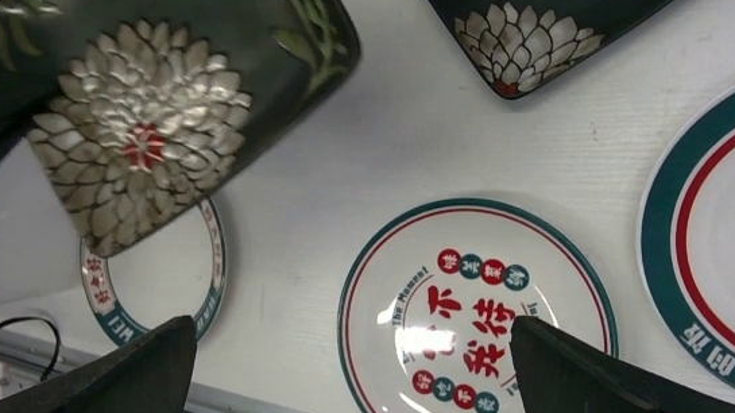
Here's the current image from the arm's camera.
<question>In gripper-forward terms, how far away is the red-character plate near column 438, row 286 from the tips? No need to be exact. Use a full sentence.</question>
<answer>In the gripper's forward direction, the gap from the tips to the red-character plate near column 438, row 286 measures 16cm.</answer>
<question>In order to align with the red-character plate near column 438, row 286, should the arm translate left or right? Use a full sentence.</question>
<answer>With respect to the fingers, the red-character plate near column 438, row 286 is located on the right.</answer>
